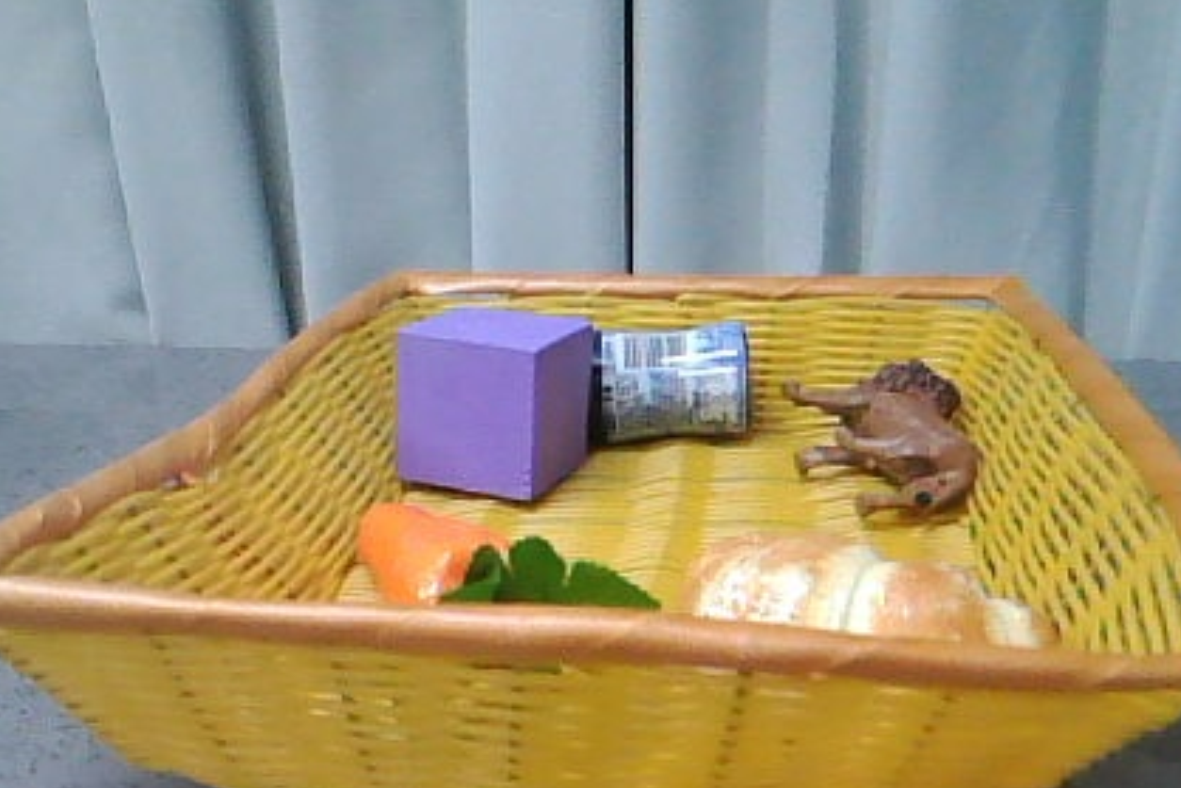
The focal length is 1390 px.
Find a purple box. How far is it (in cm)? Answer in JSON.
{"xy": [495, 385], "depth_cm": 51.4}
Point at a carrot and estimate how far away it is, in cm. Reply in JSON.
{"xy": [419, 549], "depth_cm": 38.8}
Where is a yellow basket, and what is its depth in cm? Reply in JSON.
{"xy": [179, 597], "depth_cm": 28.1}
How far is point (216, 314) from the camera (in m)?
0.804
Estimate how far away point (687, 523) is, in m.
0.520
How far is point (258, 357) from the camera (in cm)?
79.6
